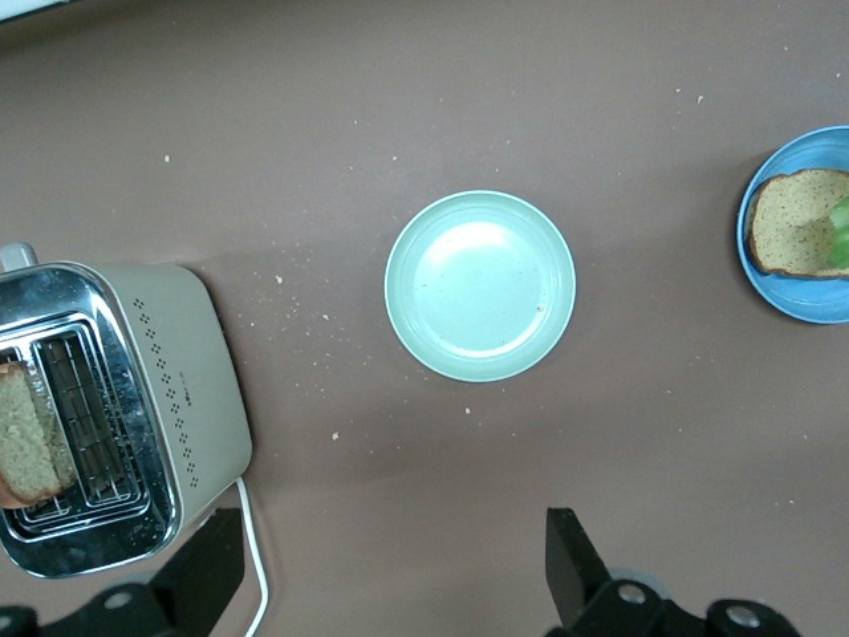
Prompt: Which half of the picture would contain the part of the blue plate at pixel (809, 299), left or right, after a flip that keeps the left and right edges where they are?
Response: right

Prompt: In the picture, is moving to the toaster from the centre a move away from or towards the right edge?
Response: away from

